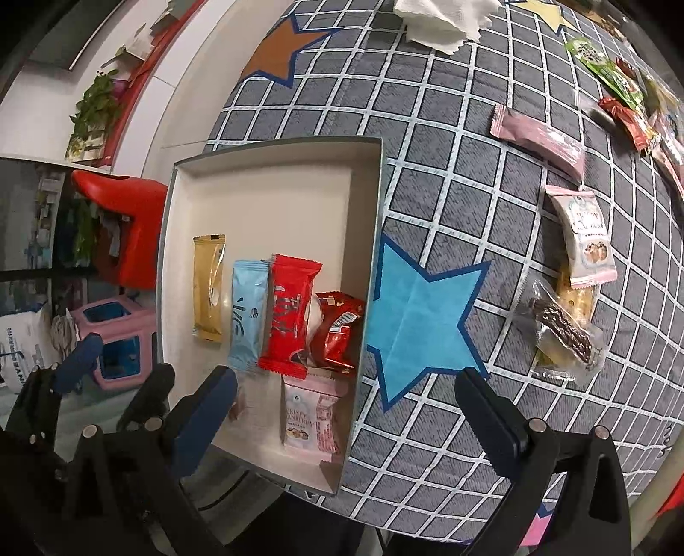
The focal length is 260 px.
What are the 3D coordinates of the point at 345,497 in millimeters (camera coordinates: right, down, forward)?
(1, 219, 218)

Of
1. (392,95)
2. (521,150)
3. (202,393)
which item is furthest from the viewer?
(392,95)

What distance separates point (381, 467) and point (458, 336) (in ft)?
0.470

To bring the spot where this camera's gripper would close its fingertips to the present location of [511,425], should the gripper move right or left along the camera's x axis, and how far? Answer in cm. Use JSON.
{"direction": "right", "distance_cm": 5.1}

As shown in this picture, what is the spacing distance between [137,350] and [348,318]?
1.197 m

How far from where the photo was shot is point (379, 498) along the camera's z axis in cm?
21.0

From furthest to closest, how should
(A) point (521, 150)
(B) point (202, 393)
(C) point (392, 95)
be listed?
(C) point (392, 95) → (A) point (521, 150) → (B) point (202, 393)

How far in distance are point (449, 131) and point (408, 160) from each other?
0.046 meters

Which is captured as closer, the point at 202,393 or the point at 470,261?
the point at 202,393

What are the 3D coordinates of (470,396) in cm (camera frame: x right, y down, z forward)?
(4.8, 4.0, 8.7)

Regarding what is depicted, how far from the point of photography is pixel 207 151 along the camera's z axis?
0.773 ft

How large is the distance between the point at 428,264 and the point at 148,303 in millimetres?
1349

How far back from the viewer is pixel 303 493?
22.8 centimetres

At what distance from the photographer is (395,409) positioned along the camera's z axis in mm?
202

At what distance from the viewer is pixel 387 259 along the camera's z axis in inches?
7.78

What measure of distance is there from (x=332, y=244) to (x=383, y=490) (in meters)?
0.241

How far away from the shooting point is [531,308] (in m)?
0.154

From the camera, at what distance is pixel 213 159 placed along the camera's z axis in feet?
0.670

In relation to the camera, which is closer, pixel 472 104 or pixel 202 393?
pixel 202 393

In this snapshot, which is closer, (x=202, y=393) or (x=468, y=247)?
(x=202, y=393)

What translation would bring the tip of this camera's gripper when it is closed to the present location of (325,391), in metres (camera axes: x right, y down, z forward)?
(-0.016, 0.043, 0.071)

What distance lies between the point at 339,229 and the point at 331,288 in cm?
4.7

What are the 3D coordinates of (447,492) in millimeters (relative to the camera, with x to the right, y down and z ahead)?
(103, 200, 191)

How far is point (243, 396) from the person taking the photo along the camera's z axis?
0.765 feet

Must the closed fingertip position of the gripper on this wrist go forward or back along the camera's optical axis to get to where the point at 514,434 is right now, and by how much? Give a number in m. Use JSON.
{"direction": "back", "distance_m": 0.071}

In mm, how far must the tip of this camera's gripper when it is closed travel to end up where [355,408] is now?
66

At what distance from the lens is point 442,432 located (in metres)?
0.193
